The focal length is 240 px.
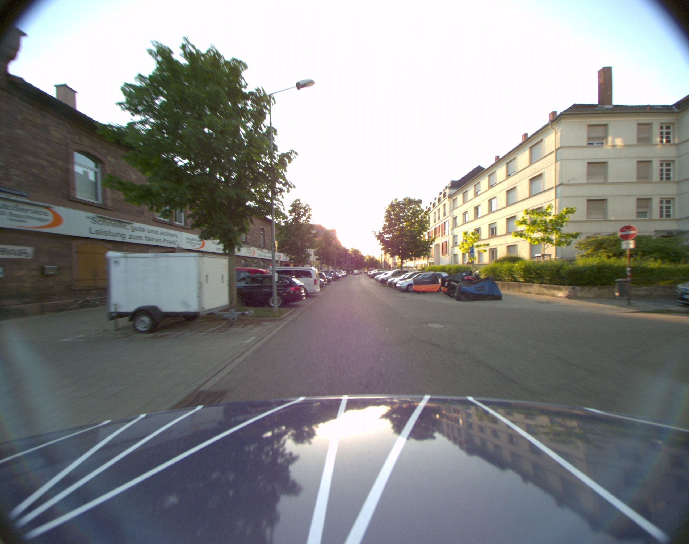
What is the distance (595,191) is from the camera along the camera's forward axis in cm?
1957

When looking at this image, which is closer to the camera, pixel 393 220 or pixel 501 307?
pixel 501 307

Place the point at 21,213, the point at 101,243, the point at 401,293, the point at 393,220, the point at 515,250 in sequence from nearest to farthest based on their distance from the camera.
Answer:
the point at 21,213, the point at 101,243, the point at 401,293, the point at 393,220, the point at 515,250

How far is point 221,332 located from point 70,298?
7535 millimetres

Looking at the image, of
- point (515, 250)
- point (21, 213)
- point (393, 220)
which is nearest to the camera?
point (21, 213)

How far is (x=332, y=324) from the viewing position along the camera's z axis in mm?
7725

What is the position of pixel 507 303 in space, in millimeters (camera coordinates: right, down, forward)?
(7666, 1370, 11514)

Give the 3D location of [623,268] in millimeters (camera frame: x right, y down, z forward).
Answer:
(12907, -302, 11233)

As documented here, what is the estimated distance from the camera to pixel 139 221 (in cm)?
1226

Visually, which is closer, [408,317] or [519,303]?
[408,317]

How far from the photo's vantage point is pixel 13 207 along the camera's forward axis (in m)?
7.74

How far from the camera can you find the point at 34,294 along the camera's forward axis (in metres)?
8.35

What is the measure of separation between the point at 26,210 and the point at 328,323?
10703mm

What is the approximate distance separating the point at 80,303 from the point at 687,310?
23.0 m

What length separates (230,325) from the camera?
6.74m

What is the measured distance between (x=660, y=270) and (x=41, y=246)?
2540 centimetres

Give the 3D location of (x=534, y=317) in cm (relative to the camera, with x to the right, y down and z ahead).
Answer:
(655, 146, 840)

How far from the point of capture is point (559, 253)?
20.0 m

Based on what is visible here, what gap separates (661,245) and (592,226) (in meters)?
6.07

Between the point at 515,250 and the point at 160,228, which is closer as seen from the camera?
the point at 160,228

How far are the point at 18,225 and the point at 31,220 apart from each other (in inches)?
15.7

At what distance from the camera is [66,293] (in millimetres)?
9213

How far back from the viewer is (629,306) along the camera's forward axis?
32.0 ft
